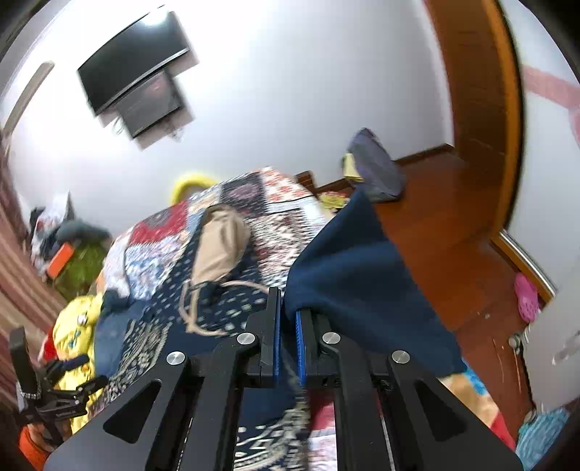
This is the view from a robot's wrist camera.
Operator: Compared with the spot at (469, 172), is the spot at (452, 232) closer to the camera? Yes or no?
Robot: yes
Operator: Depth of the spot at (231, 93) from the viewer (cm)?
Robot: 107.6
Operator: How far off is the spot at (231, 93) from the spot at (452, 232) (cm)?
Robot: 146.0
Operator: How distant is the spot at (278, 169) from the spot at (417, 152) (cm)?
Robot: 116.9
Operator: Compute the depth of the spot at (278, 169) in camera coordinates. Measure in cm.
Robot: 142.8
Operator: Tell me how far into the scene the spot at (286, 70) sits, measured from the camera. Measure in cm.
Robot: 104.1
